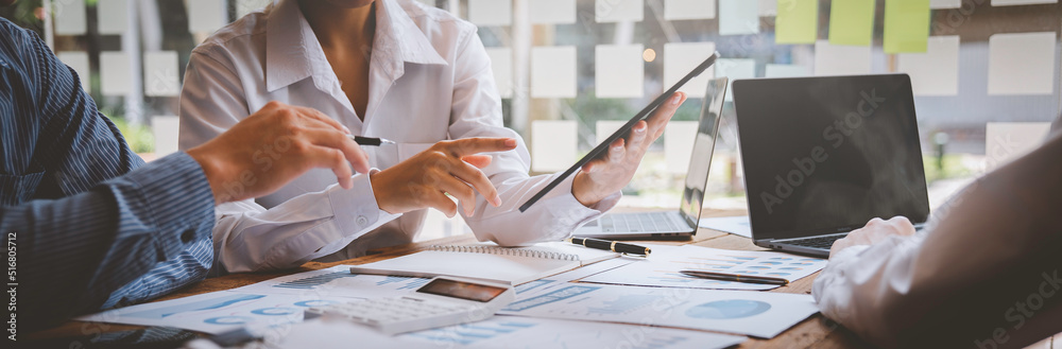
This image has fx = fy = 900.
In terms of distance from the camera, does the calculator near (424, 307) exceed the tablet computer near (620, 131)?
no
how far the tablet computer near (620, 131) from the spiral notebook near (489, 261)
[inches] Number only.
8.2
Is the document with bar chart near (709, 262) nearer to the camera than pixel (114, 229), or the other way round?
pixel (114, 229)
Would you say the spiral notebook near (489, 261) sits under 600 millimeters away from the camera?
no
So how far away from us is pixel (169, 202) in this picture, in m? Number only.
0.732
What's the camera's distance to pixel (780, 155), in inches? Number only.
46.5
